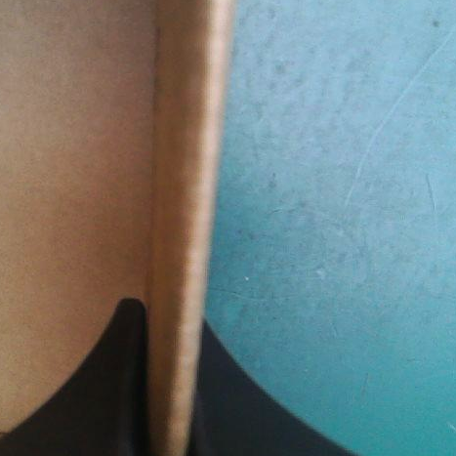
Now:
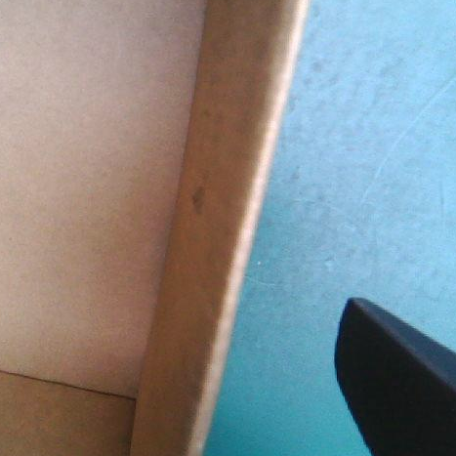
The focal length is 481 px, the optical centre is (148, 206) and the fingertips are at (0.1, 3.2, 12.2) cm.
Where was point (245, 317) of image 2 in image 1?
[241, 337]
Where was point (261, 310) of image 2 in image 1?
[256, 328]
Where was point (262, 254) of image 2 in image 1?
[248, 269]
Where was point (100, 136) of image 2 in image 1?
[55, 171]
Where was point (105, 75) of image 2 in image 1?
[53, 104]
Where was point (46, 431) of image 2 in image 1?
out of view
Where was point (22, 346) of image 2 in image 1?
out of view
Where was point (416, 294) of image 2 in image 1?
[417, 293]
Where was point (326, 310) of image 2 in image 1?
[324, 320]
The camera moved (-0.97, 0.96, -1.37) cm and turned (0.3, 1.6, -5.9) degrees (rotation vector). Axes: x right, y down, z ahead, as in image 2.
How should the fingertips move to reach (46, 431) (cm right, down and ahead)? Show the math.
Match in image 1: out of view, so can't triangulate
Depth ≈ 18.0 cm
Right of the camera = (x - centre x) · depth / focal length = (46 - 148) · 18.0 / 481 = -3.8 cm
Down from the camera = (y - centre y) · depth / focal length = (431 - 206) · 18.0 / 481 = 8.4 cm
From the fingertips = (right, down, depth) - fingertips = (-3.8, 8.4, 18.0) - (0.1, 3.2, 12.2) = (-3.9, 5.2, 5.8) cm
Between the fingers? no
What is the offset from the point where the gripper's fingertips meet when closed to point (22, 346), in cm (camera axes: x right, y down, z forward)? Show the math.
Match in image 1: out of view, so can't triangulate
Depth ≈ 20.2 cm
Right of the camera = (x - centre x) · depth / focal length = (22 - 148) · 20.2 / 481 = -5.3 cm
Down from the camera = (y - centre y) · depth / focal length = (346 - 206) · 20.2 / 481 = 5.9 cm
From the fingertips = (right, down, depth) - fingertips = (-5.3, 5.9, 20.2) - (0.1, 3.2, 12.2) = (-5.4, 2.7, 8.0) cm
Between the fingers? no
